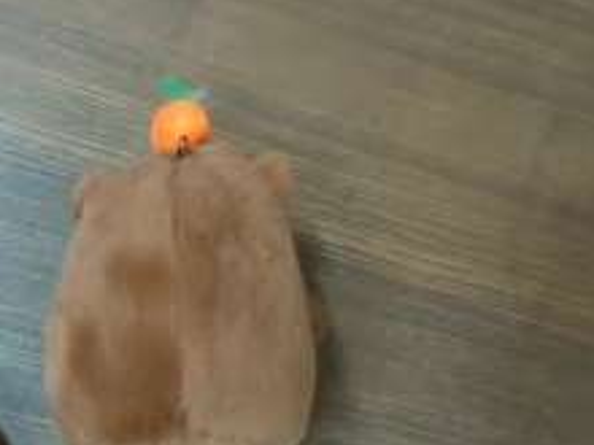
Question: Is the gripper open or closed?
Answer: Can't tell; its jaws aren't clearly visible

Question: Calculate the distance from the spot at (x=249, y=435) to the brown plush toy at (x=184, y=316). Use cm. Digits only.
Answer: 4.2

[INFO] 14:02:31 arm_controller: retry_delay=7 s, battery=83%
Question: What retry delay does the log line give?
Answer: The log line gives a retry delay of 7 s.

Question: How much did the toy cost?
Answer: Can't tell from the photo

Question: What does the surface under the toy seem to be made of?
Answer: Wood or wood-look material

